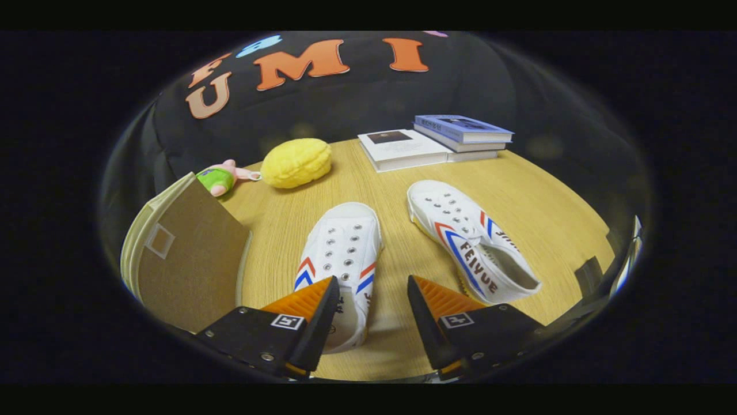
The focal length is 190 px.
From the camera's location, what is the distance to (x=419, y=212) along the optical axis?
0.222 m

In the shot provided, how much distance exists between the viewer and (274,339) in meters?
0.054

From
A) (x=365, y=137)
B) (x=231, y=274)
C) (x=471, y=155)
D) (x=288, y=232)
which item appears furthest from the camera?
(x=365, y=137)

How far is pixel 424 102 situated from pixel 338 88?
0.343 metres

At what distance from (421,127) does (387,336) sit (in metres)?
0.571

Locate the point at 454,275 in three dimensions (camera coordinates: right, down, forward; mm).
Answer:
(85, 73, 179)

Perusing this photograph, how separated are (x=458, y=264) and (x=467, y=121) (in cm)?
48.9

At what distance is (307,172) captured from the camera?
328 millimetres

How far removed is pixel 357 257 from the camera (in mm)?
165

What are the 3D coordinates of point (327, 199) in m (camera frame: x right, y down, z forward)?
(-0.081, -0.032, 0.322)

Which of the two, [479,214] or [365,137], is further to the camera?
[365,137]

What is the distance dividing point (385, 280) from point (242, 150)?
0.824 metres

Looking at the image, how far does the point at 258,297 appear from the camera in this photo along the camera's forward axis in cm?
17.4

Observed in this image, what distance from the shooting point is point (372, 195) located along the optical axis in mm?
315

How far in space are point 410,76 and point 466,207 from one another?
2.248 ft

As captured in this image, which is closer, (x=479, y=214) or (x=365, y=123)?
(x=479, y=214)

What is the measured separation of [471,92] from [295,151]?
2.645 ft

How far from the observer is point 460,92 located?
22.92 inches

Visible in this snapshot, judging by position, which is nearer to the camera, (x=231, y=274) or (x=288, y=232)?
(x=231, y=274)

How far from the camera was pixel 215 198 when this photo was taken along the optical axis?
185 mm

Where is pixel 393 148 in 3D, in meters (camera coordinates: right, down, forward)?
(0.045, -0.177, 0.411)

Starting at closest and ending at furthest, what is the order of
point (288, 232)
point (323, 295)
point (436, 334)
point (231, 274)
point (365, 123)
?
1. point (436, 334)
2. point (323, 295)
3. point (231, 274)
4. point (288, 232)
5. point (365, 123)

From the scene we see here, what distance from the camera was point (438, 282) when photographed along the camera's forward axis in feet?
0.571
